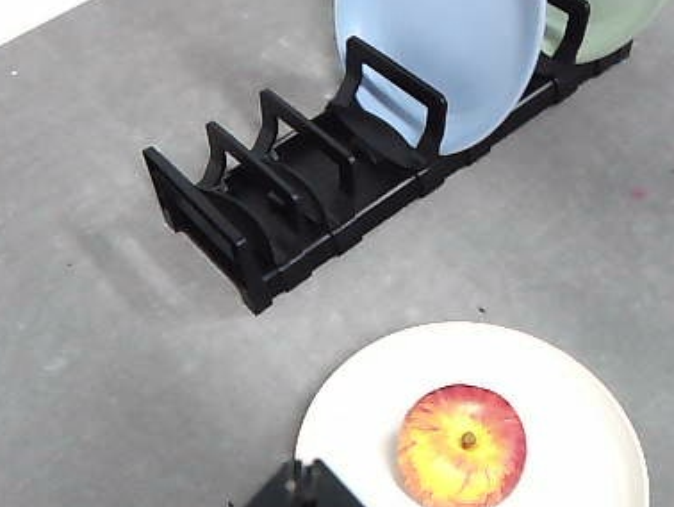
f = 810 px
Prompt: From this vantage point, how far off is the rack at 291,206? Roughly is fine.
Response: around 22in

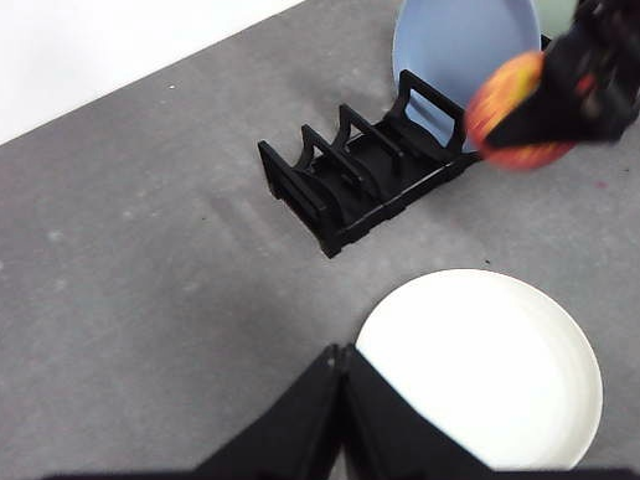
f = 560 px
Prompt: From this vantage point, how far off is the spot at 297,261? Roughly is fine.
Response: around 23in

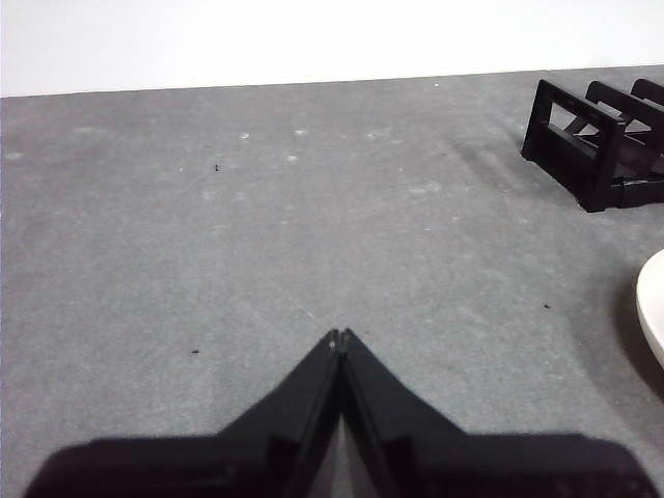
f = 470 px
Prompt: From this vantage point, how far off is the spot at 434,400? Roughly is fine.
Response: around 10in

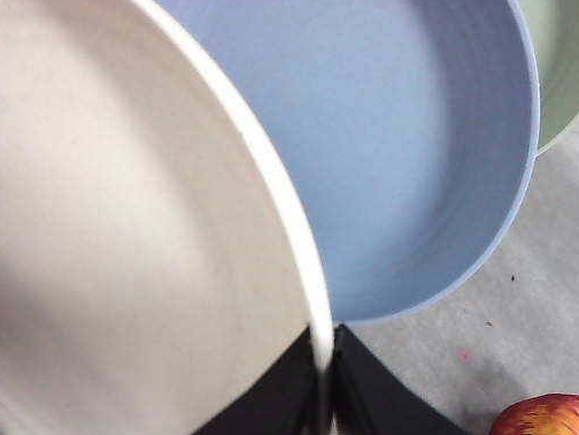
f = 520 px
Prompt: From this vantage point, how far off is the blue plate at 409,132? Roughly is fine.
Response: around 9in

